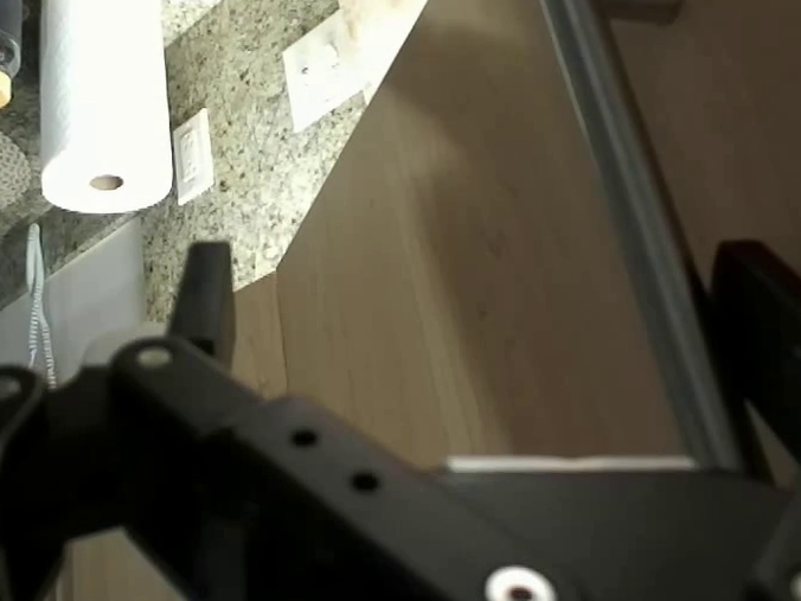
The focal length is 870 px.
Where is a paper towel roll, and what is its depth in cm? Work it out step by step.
Pixel: (108, 160)
Opposite edges: (40, 86), (166, 86)
Size in pixels = 166 - 40 = 126 px
Real size: about 15.1 cm
Distance from the camera = focal length * real size / size in pixels = 870 * 15.1 / 126 = 104.3 cm
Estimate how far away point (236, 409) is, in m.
0.099
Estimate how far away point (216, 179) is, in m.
1.128
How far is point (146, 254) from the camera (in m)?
1.212
